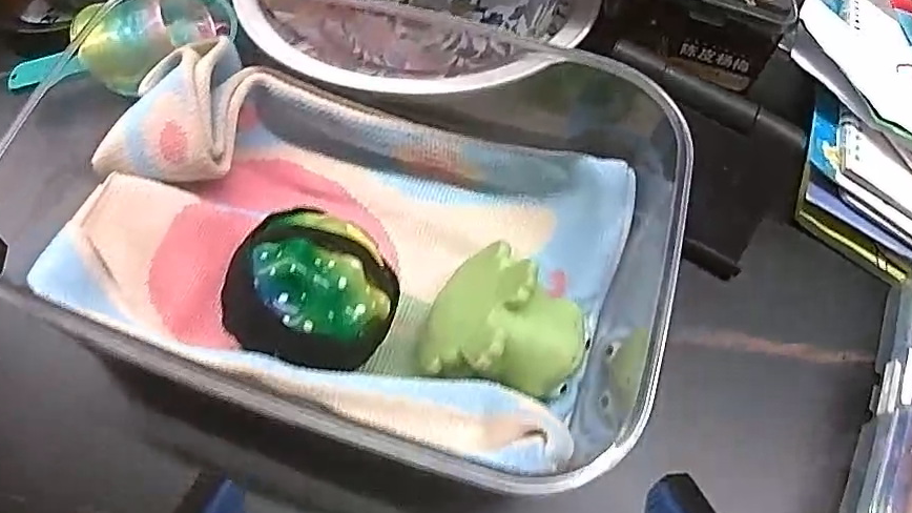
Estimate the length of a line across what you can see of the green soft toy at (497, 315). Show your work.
Real span ≈ 5.8 cm
Endpoints: (433, 301), (584, 334)
Span in the image = √((584 - 433)² + (334 - 301)²) = 155 px
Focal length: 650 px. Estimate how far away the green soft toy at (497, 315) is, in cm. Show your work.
Depth = focal length · real span / span in the image = 650 · 5.8 / 155 = 24.3 cm
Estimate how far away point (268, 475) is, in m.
0.248
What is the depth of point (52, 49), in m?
0.330
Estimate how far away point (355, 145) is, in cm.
28.0
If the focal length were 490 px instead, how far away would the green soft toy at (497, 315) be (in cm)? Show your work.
Depth = focal length · real span / span in the image = 490 · 5.8 / 155 = 18.3 cm
